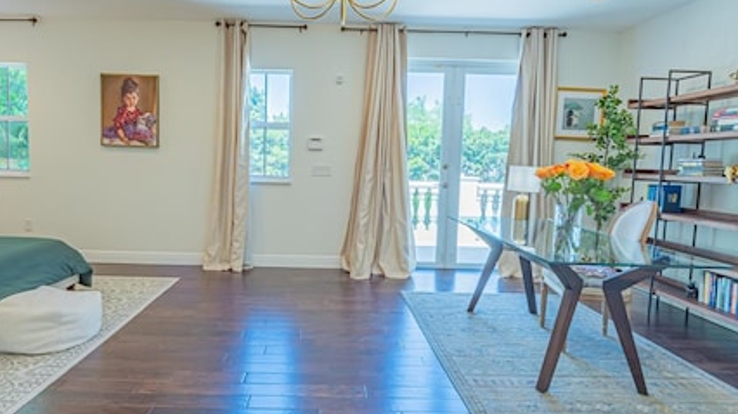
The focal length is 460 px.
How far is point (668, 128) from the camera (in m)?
3.777
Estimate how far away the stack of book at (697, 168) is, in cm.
349.8
